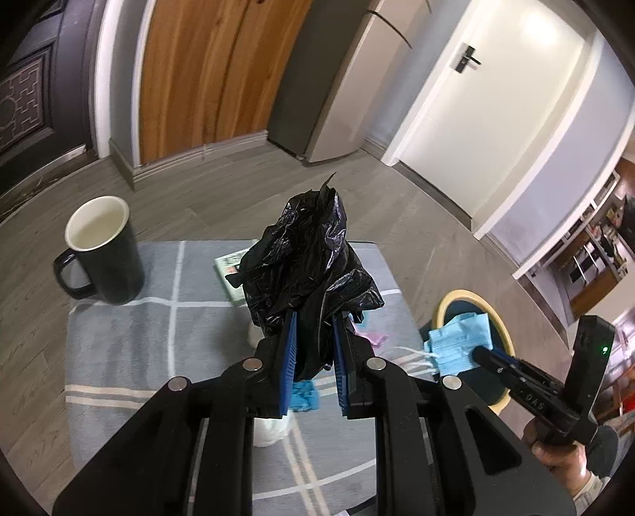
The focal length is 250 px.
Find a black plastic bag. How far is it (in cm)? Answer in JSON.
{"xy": [303, 266], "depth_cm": 12.2}
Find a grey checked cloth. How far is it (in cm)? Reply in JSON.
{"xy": [181, 326], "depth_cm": 25.9}
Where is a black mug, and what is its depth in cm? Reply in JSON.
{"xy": [122, 276], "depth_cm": 21.5}
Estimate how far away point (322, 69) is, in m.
0.741
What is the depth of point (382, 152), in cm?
139.8
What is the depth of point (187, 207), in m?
0.669
